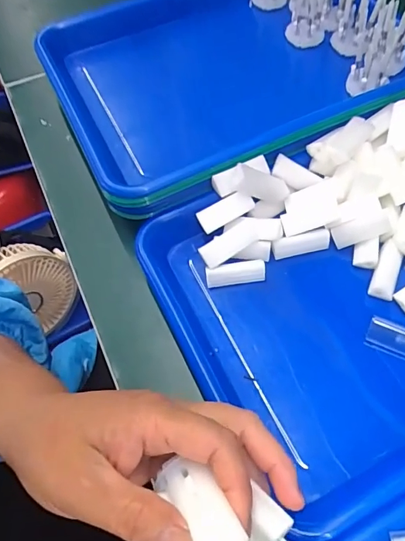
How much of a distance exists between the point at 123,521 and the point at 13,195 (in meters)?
0.816

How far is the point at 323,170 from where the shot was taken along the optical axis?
0.348 meters

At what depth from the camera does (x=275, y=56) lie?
0.461 metres

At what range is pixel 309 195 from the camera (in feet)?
1.124

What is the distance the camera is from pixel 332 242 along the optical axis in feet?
1.121

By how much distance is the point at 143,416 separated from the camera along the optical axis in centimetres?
19.8

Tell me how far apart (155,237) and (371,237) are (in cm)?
16.9

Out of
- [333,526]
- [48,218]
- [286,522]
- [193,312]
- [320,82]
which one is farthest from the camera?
[48,218]

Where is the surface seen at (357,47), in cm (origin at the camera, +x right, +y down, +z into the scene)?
(15.1, -21.5, 40.8)

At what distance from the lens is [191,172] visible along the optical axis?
337 mm

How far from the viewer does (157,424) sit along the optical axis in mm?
195

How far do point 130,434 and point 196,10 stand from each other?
46.8 cm

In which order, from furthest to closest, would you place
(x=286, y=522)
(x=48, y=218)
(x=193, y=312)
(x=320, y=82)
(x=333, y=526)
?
(x=48, y=218) > (x=320, y=82) > (x=193, y=312) > (x=333, y=526) > (x=286, y=522)

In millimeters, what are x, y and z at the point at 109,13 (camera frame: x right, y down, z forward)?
(-92, -260, 445)

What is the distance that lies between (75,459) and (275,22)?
460 mm

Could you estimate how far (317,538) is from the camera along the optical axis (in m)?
0.232

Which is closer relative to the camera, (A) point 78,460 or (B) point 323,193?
(A) point 78,460

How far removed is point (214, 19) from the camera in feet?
1.632

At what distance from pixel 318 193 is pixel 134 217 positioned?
14.9cm

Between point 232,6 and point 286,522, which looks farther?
point 232,6

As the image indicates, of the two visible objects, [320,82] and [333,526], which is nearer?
[333,526]

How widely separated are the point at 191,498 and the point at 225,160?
239 mm

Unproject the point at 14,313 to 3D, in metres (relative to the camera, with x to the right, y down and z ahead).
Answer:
(-0.141, 0.033, 0.338)
